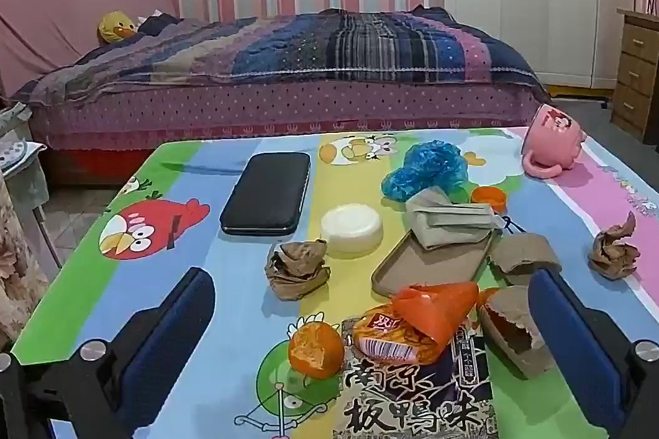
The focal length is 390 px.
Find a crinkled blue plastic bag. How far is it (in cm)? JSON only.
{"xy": [422, 169], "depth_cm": 40.6}
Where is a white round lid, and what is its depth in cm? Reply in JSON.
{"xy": [351, 226], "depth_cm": 35.1}
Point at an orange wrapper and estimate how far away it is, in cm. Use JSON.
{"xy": [418, 321], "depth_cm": 21.5}
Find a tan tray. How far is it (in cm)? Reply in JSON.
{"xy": [431, 266], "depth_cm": 31.9}
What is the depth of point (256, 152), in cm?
53.1
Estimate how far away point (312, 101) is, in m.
1.20
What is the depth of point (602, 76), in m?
2.51
